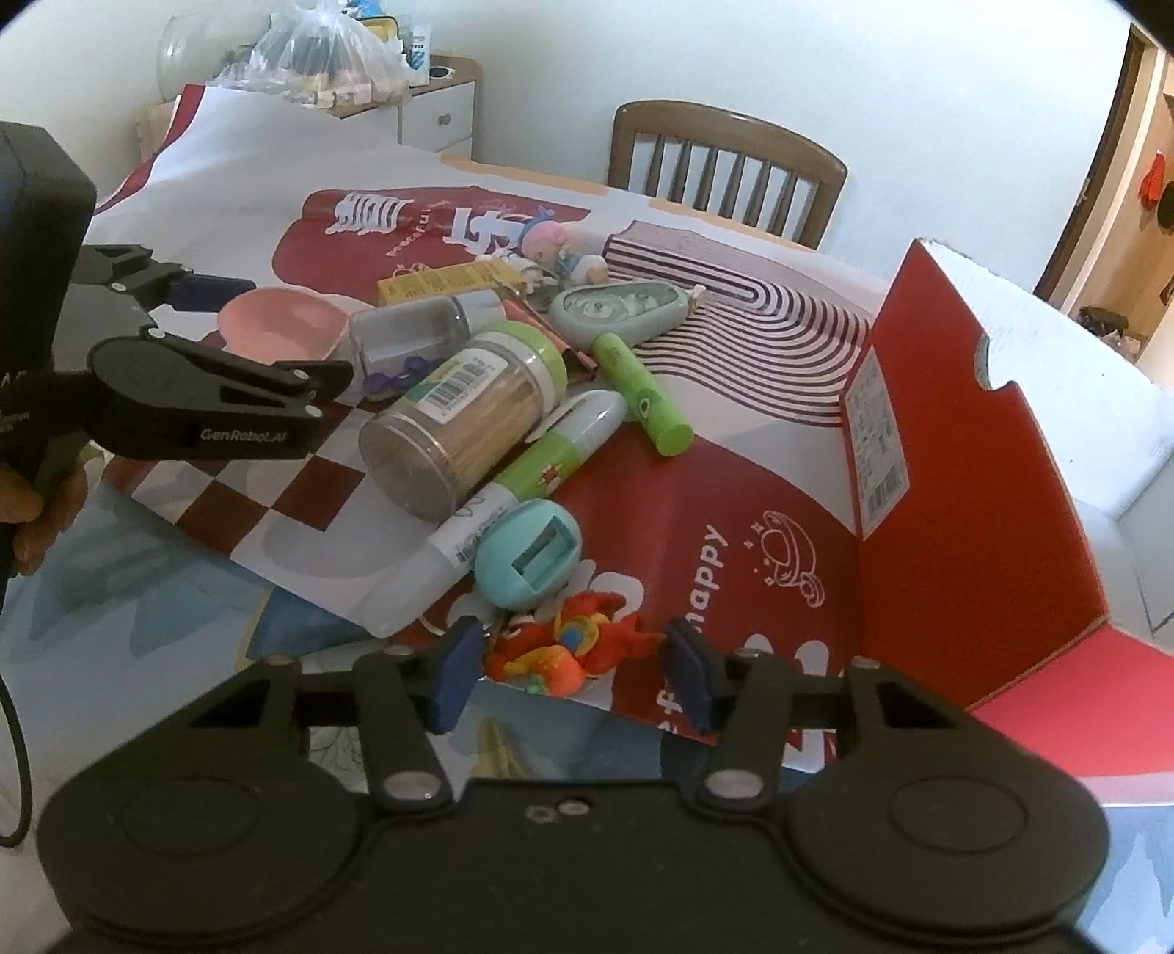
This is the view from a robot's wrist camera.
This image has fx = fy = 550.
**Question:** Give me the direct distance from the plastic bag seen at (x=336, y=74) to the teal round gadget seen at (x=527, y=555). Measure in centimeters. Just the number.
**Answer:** 85.4

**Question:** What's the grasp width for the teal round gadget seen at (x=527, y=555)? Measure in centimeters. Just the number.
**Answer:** 3.9

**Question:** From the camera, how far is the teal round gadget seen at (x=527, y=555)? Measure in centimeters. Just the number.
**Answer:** 17.2

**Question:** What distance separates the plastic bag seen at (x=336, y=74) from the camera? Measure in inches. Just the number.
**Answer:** 22.7

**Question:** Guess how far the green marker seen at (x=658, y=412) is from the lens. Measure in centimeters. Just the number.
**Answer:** 22.2

